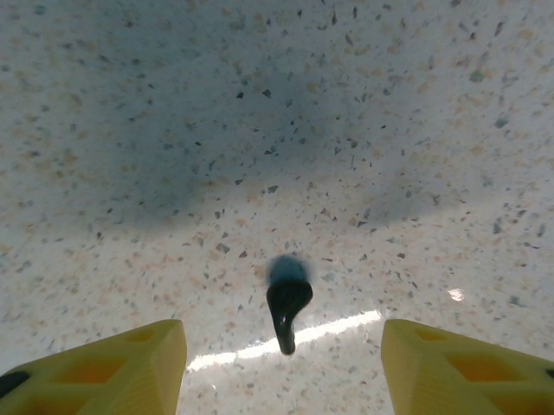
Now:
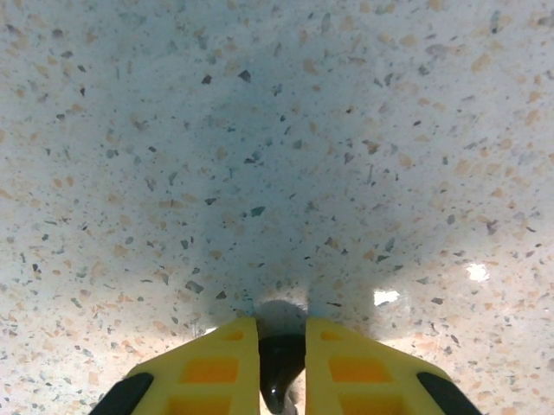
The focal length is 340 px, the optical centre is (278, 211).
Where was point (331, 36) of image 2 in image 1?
[325, 68]
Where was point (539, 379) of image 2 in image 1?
[475, 315]
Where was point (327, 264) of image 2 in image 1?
[322, 228]
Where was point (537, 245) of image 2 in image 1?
[468, 213]
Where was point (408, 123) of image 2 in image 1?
[377, 126]
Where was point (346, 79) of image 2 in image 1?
[336, 97]
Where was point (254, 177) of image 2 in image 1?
[271, 164]
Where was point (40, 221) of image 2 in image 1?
[107, 198]
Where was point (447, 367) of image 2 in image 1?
[411, 307]
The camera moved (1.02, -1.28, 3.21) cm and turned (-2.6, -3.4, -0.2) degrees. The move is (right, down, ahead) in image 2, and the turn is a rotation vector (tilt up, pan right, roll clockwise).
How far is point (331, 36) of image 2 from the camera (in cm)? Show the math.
Match in image 1: (325, 68)
Lens distortion: small
Corrected for the turn = (325, 68) rotated by (2.6, 3.4, 0.2) degrees = (347, 48)
Parallax in x = 347 - 331 = 16 px
Pixels from centre = 347 - 278 = 69 px
Depth = (focal length · move right - pixels from centre · move ahead) / parallax = (340 · 1.02 - 69 · 3.21) / 16 = (346.8 - 221.49) / 16 = 125.31 / 16 = 7.8 cm
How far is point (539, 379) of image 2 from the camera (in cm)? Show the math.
Match in image 1: (475, 315)
Lens distortion: small
Corrected for the turn = (475, 315) rotated by (2.6, 3.4, 0.2) degrees = (500, 303)
Parallax in y = 303 - 379 = -76 px
Pixels from centre = 303 - 211 = 92 px
Depth = (focal length · move down - pixels from centre · move ahead) / parallax = (340 · (-1.28) - 92 · 3.21) / (-76) = (-435.2 - 295.32) / (-76) = -730.52 / (-76) = 9.6 cm
